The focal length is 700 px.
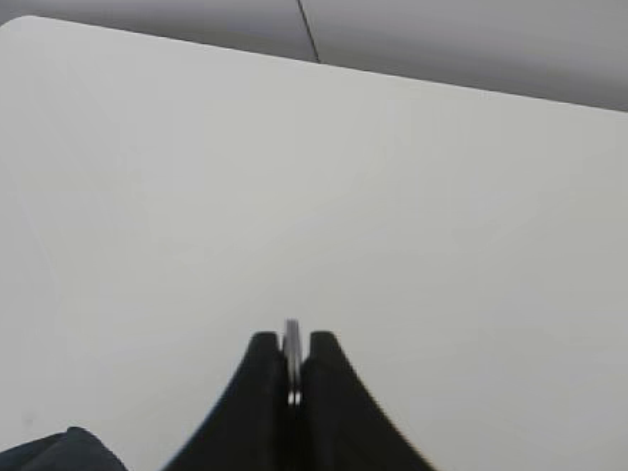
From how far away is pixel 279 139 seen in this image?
1.614 ft

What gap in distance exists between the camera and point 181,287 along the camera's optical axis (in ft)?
1.42

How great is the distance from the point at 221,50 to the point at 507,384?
36.2 cm

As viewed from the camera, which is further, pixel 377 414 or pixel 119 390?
pixel 119 390

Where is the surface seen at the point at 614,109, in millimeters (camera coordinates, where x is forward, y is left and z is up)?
(462, -195, 82)

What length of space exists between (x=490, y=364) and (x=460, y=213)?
98 mm

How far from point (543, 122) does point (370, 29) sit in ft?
0.48

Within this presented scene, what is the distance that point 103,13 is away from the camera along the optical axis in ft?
2.18

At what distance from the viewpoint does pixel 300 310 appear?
1.317 feet

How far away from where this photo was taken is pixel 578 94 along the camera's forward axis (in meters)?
0.47

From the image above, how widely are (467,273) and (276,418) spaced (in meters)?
0.31

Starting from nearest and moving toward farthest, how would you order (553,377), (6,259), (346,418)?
(346,418) < (553,377) < (6,259)

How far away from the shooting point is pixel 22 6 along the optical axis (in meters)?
0.73

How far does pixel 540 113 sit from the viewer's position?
17.48 inches

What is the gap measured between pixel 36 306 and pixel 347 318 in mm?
209

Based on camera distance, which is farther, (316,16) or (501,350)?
(316,16)

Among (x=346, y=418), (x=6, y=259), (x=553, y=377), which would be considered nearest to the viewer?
(x=346, y=418)

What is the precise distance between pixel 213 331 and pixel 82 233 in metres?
0.14

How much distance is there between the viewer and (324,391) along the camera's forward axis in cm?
9.4

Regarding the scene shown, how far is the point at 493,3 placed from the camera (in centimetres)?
43.7

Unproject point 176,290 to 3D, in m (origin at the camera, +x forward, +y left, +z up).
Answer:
(0.433, 0.086, -0.034)

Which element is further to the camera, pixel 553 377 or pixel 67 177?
pixel 67 177

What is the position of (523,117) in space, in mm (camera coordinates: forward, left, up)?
(446, -132, 74)
